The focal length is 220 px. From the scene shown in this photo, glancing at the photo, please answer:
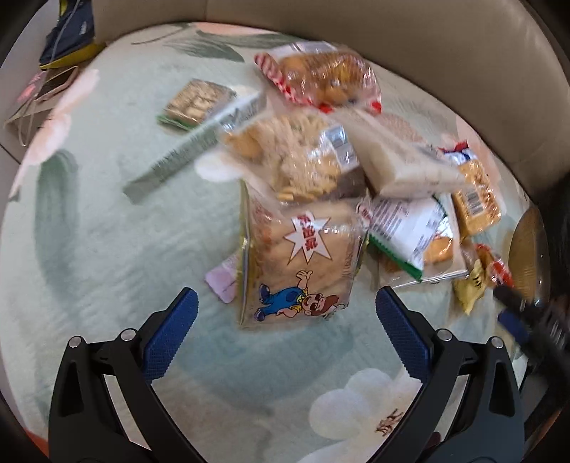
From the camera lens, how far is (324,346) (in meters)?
0.144

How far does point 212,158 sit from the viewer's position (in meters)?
0.159

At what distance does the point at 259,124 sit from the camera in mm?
135

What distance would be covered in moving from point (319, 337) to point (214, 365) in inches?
3.05

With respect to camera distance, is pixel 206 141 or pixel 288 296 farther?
pixel 206 141

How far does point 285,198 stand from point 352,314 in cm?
10.0

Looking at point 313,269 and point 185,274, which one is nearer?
point 313,269

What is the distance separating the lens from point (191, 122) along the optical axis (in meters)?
0.150

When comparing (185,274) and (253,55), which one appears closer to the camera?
(185,274)

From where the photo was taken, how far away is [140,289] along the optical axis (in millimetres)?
124

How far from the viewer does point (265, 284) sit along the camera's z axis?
10.9 centimetres

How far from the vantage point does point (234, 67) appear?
187 mm

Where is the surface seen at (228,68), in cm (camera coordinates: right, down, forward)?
(-6.0, -17.3, 18.5)

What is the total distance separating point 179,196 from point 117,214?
0.053 metres

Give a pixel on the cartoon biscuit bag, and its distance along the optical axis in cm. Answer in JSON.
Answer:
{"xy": [299, 264], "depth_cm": 10.9}

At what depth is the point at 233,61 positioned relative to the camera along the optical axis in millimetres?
189

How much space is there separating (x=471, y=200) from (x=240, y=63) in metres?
0.289

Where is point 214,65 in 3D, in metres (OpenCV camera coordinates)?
(-0.077, -0.180, 0.182)
